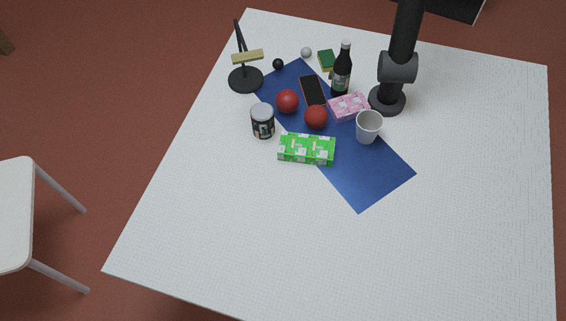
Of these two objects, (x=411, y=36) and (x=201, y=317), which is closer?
(x=411, y=36)

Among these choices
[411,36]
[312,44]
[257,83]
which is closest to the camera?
[411,36]

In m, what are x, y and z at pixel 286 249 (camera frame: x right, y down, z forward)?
(0.010, 0.248, 1.080)

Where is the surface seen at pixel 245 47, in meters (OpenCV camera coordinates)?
(-0.107, -0.319, 1.098)

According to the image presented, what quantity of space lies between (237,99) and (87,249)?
1004mm

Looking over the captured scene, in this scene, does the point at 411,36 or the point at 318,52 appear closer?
the point at 411,36

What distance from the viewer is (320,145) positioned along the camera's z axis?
1.205 metres

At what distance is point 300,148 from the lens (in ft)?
3.941

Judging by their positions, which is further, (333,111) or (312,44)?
(312,44)

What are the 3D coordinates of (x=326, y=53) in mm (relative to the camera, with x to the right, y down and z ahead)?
(159, -395, 1429)

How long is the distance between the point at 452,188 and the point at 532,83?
55.2cm

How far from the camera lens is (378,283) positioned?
1.027m

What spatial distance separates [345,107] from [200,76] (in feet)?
3.970

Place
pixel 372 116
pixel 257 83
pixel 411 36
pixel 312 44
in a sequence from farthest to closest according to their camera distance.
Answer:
pixel 312 44 → pixel 257 83 → pixel 372 116 → pixel 411 36

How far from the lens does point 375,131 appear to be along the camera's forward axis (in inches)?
46.15

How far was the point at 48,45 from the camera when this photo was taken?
240.7 centimetres

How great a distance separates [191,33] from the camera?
243.0 cm

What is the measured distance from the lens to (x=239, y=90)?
1.360 metres

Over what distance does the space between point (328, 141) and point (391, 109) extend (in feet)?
0.825

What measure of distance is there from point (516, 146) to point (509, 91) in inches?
9.00

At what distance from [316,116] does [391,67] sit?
10.59 inches

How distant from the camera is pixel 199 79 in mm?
2229

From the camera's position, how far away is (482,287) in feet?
3.332
